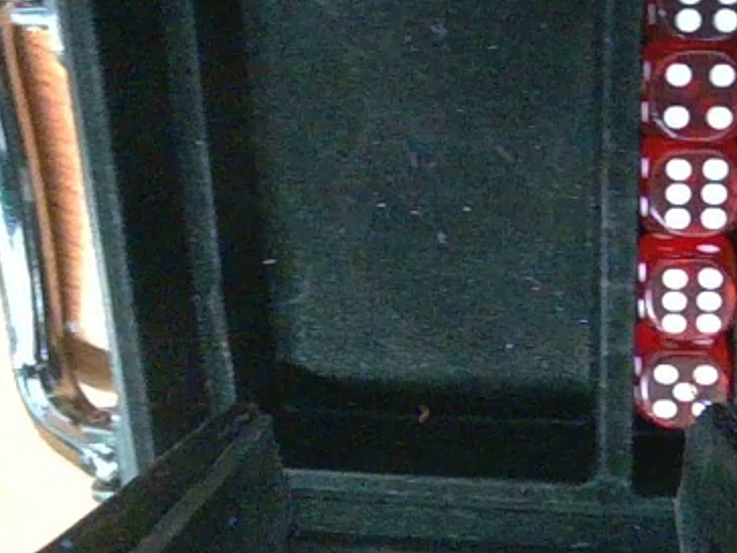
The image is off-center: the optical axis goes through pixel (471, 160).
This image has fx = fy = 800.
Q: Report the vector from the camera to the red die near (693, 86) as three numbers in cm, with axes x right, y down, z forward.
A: (3.6, -1.2, 12.9)
